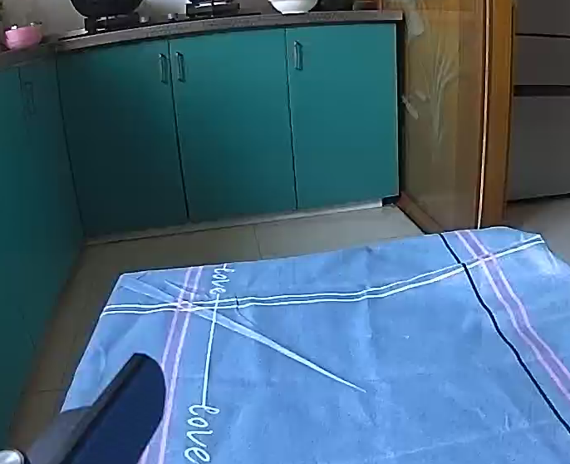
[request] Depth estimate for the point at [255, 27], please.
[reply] The camera is 1.73m from the point at [255, 27].
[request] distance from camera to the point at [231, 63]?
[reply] Looks like 1.77m.
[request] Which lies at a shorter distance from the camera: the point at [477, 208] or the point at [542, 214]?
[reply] The point at [477, 208] is closer to the camera.
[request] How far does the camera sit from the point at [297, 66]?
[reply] I'd estimate 1.81m.
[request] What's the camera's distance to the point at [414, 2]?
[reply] Looks like 1.69m.
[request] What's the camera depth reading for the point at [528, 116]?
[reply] Looks like 1.83m.
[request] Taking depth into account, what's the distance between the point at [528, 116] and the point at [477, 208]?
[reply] The distance is about 0.65m.
